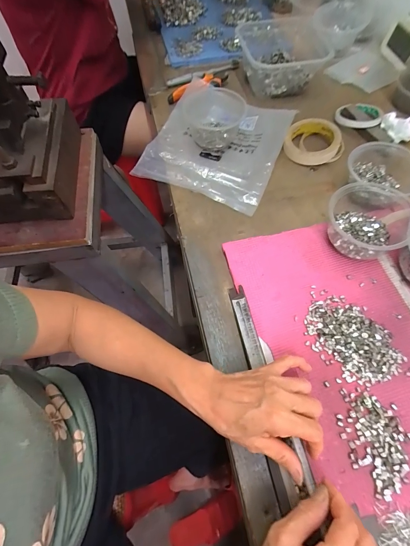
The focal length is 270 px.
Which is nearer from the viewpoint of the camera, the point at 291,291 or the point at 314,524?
the point at 314,524

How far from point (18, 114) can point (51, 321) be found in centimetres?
34.0

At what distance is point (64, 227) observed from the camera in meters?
0.490

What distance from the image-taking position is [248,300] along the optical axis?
38.4cm

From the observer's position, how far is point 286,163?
20.02 inches

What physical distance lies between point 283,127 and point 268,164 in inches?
3.44

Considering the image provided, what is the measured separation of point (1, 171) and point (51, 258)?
0.166 meters

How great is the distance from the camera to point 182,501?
842 mm

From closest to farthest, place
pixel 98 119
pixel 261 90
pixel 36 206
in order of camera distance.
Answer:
pixel 36 206 < pixel 261 90 < pixel 98 119

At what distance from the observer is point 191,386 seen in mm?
288

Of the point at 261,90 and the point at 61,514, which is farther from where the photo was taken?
the point at 261,90

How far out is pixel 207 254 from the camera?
0.421 m

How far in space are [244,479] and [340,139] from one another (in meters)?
0.542

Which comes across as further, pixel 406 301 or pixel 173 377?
pixel 406 301

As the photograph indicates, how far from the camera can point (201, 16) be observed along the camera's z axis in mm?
706

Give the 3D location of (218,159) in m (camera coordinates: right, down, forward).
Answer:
(0.026, -0.213, 0.511)

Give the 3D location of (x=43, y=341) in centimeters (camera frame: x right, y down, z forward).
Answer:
(-17.9, 7.5, 30.1)

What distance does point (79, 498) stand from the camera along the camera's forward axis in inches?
13.65

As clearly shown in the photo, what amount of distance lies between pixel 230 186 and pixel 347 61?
47.0 centimetres

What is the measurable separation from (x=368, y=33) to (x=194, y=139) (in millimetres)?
606

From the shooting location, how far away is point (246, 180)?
1.602 feet

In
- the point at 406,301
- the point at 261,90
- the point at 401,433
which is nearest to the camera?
the point at 401,433

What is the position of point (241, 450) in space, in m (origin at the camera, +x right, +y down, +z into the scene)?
(0.042, 0.204, 0.313)
